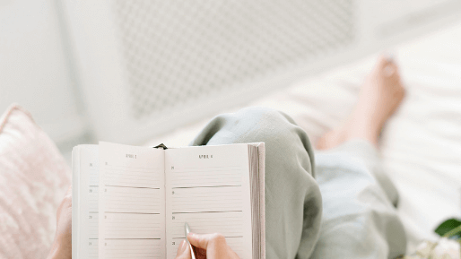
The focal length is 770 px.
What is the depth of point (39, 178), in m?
1.093
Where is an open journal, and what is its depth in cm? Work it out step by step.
Pixel: (159, 212)
Edge pixels: (73, 237), (263, 185)
Size in pixels = sqrt((263 - 73)**2 + (237 - 185)**2) = 197 px
Physical size ~ 22.6 cm
Distance = focal length * physical size / size in pixels = 770 * 22.6 / 197 = 88.3 cm
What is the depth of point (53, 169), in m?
1.128
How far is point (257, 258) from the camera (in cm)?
89.0
